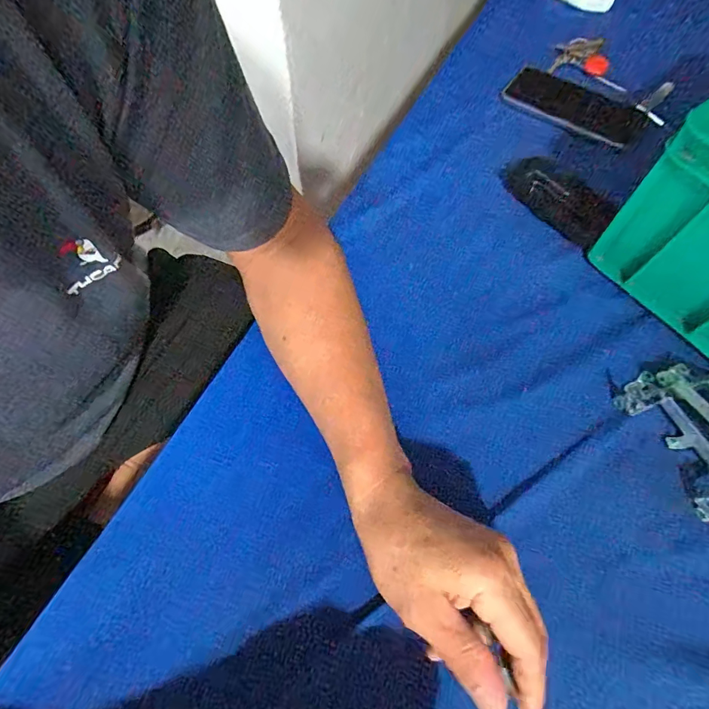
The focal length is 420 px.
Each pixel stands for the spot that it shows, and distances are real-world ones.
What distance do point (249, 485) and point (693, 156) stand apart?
41.0 cm

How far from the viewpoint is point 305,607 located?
297 millimetres

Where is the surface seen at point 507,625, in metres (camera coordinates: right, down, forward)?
(0.079, 0.141, 0.218)

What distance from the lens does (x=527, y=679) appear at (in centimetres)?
21.7

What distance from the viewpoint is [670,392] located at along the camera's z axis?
0.34 m

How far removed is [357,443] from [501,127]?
1.615 feet

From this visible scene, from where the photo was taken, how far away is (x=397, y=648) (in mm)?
277

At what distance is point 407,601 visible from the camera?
0.767 ft

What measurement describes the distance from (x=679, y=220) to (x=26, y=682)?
0.56 m

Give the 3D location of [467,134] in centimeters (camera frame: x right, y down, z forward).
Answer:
(16.1, -31.5, 59.8)

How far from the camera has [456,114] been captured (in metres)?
0.58

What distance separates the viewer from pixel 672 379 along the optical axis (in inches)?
13.50

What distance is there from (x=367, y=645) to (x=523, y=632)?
115mm

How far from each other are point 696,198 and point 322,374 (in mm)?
299

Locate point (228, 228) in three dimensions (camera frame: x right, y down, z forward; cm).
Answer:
(-8.6, -8.6, 28.5)

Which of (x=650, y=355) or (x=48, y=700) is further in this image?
(x=650, y=355)

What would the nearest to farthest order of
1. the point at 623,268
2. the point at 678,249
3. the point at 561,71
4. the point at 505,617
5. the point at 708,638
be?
the point at 505,617, the point at 708,638, the point at 678,249, the point at 623,268, the point at 561,71

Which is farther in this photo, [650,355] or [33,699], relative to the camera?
[650,355]

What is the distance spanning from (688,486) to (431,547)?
0.783 feet

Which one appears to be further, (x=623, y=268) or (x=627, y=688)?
(x=623, y=268)

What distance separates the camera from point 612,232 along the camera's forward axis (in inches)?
14.80

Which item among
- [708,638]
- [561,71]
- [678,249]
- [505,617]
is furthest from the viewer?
[561,71]

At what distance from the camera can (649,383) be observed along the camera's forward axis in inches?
13.83
